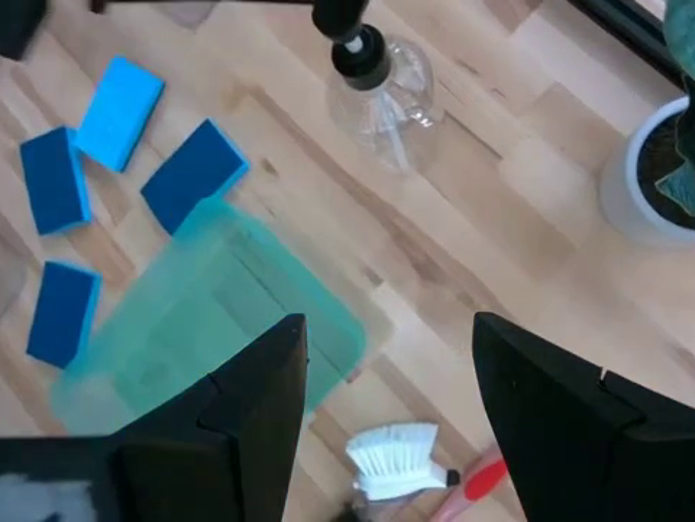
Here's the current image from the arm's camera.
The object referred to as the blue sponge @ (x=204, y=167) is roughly 4.2 inches long.
